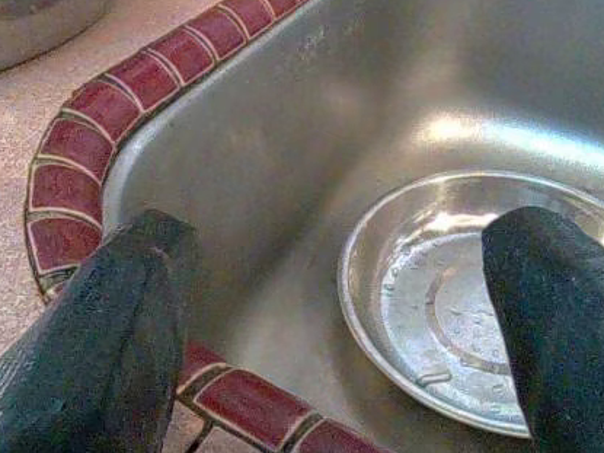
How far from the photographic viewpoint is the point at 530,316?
8.6 centimetres

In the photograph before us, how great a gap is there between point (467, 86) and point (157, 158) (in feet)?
0.76

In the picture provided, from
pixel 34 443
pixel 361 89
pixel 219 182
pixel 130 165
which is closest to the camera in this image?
pixel 34 443

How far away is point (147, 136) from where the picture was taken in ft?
0.59

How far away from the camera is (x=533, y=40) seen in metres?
0.34

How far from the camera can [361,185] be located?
0.34m

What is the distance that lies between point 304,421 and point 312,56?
0.19 metres

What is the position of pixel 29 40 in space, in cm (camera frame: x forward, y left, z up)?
(17.5, 8.3, 5.7)

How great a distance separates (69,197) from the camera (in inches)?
5.60

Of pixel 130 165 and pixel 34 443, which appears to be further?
pixel 130 165

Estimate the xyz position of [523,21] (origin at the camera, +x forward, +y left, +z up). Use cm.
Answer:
(33.1, -12.6, 11.7)

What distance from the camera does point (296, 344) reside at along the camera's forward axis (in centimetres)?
28.6

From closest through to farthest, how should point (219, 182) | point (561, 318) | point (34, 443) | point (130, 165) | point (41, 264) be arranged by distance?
point (34, 443) → point (561, 318) → point (41, 264) → point (130, 165) → point (219, 182)

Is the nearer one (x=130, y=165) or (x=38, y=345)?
(x=38, y=345)

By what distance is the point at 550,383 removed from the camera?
0.08 metres

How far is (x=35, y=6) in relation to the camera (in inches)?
6.46

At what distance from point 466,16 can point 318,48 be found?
4.63 inches

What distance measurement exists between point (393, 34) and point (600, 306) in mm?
270

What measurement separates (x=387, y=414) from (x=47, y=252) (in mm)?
188

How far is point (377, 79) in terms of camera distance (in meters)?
0.32

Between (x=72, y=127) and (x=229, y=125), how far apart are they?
71 millimetres

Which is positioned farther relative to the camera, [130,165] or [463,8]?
[463,8]

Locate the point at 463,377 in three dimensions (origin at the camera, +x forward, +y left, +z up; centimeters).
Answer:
(28.0, -7.5, -7.0)
